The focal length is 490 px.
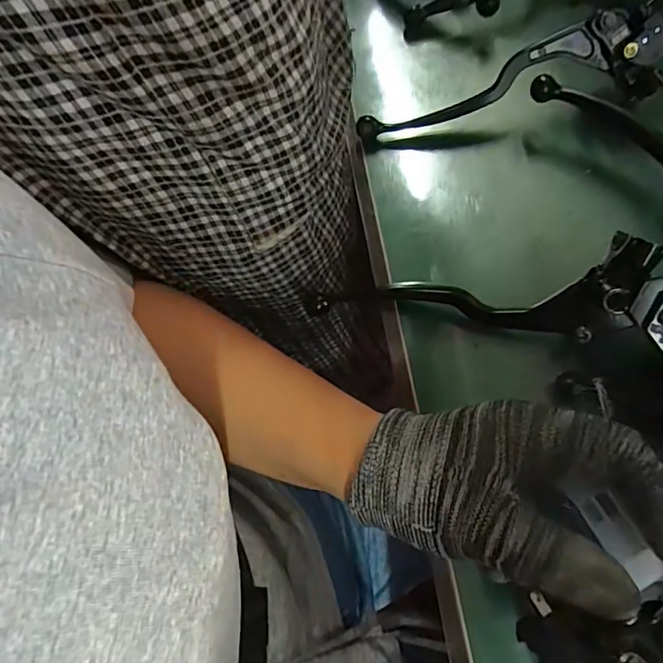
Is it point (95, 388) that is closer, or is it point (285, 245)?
point (95, 388)

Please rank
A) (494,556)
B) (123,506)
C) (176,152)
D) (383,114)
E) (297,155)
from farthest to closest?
(383,114) → (297,155) → (176,152) → (494,556) → (123,506)

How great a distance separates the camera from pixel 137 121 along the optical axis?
23.5cm

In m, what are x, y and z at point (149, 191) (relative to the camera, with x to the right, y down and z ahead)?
(-0.094, -0.073, 0.271)

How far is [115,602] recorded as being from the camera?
0.150m

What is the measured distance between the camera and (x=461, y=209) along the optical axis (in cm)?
34.0

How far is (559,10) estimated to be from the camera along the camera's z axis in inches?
15.85

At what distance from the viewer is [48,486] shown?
0.153 metres

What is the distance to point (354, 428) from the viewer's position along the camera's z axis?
9.99 inches

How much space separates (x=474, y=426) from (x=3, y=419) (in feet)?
0.561

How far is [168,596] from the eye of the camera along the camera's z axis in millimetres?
161

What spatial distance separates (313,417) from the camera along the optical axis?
26.3 cm

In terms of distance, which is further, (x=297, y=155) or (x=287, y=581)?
(x=287, y=581)

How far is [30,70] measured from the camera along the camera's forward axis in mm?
209

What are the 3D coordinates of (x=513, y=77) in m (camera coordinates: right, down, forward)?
(0.128, -0.178, 0.335)

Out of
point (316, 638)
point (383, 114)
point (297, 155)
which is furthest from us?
point (383, 114)

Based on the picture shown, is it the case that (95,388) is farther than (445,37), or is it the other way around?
(445,37)

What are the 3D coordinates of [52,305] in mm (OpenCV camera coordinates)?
(-92, -8, 175)

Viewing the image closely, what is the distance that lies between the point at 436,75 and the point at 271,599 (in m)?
0.390

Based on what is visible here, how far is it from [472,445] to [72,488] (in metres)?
0.148

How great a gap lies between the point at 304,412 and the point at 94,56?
7.10 inches

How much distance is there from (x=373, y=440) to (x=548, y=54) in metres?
0.289

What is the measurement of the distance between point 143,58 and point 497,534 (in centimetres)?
23.8
